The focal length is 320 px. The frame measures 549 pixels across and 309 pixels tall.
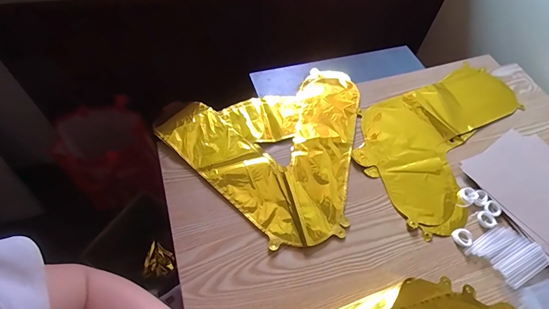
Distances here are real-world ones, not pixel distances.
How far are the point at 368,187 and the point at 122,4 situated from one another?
0.794 m

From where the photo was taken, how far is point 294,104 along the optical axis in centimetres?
63.9

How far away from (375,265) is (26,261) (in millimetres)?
422

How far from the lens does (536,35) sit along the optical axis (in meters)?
0.817

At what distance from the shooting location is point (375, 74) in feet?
2.599

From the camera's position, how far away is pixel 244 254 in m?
0.473

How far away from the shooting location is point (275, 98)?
63.5cm

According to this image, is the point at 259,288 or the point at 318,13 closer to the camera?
the point at 259,288

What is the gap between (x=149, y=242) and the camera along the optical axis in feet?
3.538

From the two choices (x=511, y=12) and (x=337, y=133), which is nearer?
(x=337, y=133)

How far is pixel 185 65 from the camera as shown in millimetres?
1154

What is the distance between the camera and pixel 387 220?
51.9 centimetres

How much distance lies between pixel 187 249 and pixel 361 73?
0.565 meters

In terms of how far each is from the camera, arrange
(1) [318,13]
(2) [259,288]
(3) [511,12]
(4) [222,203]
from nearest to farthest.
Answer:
(2) [259,288]
(4) [222,203]
(3) [511,12]
(1) [318,13]

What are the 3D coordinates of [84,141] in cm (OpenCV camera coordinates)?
(-60.5, -4.2, 103.5)

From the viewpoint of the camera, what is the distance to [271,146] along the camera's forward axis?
58.3cm

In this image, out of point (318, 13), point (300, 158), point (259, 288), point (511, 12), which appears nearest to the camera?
point (259, 288)

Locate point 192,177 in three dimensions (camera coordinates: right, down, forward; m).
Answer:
(-0.135, 0.038, 0.533)

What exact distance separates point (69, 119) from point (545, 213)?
124.3cm

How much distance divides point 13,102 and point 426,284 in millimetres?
1237

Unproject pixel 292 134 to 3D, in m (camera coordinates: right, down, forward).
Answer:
(0.033, -0.037, 0.592)

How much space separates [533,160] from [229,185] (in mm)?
558

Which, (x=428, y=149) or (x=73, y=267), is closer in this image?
(x=73, y=267)
